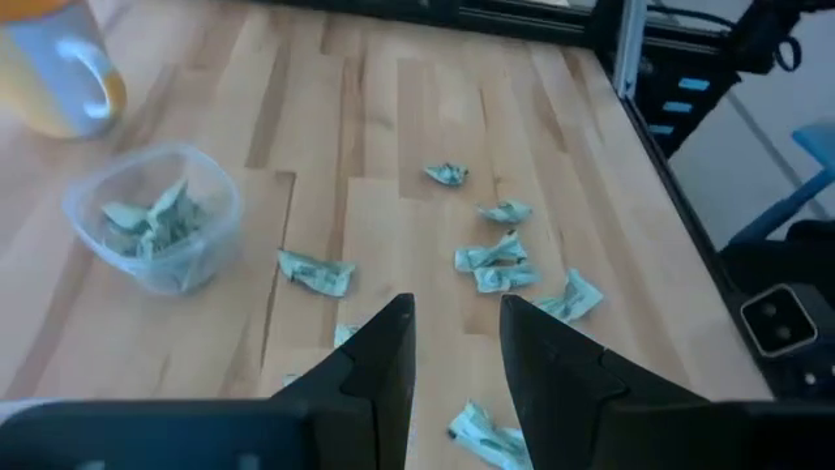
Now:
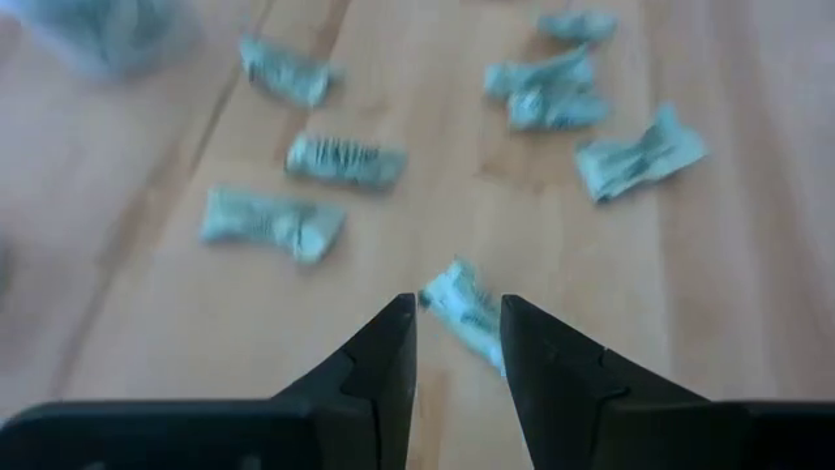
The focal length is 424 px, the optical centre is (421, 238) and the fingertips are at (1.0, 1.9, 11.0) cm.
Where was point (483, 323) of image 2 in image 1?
[495, 443]
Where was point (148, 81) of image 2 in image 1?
[208, 293]
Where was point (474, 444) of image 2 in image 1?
out of view
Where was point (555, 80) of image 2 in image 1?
[502, 257]
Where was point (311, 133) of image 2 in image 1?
[344, 318]
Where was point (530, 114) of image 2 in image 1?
[492, 284]
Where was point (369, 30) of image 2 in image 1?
[366, 230]
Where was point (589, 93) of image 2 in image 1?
[523, 264]
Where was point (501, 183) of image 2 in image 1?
[481, 336]
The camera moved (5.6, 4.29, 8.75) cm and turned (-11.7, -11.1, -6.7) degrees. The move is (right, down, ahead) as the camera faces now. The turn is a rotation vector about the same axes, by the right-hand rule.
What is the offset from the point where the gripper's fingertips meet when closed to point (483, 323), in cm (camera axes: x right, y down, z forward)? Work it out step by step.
In image 1: (495, 443)
Lens distortion: small
With the camera's turn undone = (495, 443) rotated by (11.7, 11.1, 6.7) degrees = (555, 363)
Disparity in x = 555 − 483 = 72 px
Pixels from centre = 555 − 421 = 134 px
Depth = (focal length × move right − pixels from centre × move ahead) / disparity = (424 × 5.6 − 134 × 8.75) / 72 = (2374.4 − 1172.5) / 72 = 1201.9 / 72 = 16.7 cm
Right of the camera = (x − centre x) × depth / focal length = (483 − 421) × 16.7 / 424 = 2.4 cm
Down from the camera = (y − centre y) × depth / focal length = (323 − 238) × 16.7 / 424 = 3.3 cm
Offset = (right, down, depth) − fingertips = (2.4, 3.3, 16.7) − (1.0, 1.9, 11.0) = (1.4, 1.4, 5.7) cm
Is that point where the fingertips would close? no
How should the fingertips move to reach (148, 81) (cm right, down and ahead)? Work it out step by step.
In image 1: (208, 293)
Lens distortion: small
With the camera's turn undone = (208, 293) rotated by (11.7, 11.1, 6.7) degrees = (303, 186)
Disparity in x = 303 − 148 = 155 px
Pixels from centre = 303 − 421 = -118 px
Depth = (focal length × move right − pixels from centre × move ahead) / disparity = (424 × 5.6 − (-118) × 8.75) / 155 = (2374.4 − (-1032.5)) / 155 = 3406.9 / 155 = 22.0 cm
Right of the camera ≈ -14.4 cm
Down from the camera ≈ -8.2 cm
Offset = (right, down, depth) − fingertips = (-14.4, -8.2, 22.0) − (1.0, 1.9, 11.0) = (-15.4, -10.1, 11.0) cm
Is that point where the fingertips would close? no
